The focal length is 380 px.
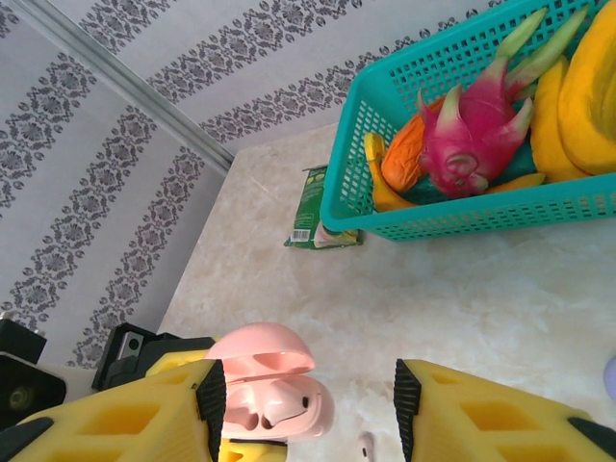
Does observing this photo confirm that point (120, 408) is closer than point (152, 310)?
Yes

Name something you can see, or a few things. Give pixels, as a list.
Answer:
- tiny pale earbud (367, 449)

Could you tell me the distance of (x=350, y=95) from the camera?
512 millimetres

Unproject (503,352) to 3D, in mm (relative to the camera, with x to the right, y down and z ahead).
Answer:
(180, 108, 345)

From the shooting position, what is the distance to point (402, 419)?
8.8 centimetres

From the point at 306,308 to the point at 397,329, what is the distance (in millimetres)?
141

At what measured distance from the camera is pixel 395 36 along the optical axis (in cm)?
50.7

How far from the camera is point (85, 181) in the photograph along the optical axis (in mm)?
693

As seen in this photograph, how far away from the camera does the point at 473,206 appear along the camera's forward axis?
319mm

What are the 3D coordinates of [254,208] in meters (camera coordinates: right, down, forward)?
(-0.102, -0.051, 0.723)

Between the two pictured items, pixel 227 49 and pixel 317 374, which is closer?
pixel 317 374

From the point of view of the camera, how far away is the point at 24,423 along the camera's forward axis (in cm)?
6.3

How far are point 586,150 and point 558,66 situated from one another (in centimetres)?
11.6

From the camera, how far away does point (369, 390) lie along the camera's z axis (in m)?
0.41

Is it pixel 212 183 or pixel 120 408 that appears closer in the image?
pixel 120 408

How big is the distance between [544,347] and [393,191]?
0.23 metres

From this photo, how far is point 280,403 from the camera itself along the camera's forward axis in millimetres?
136

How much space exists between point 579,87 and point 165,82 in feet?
2.23
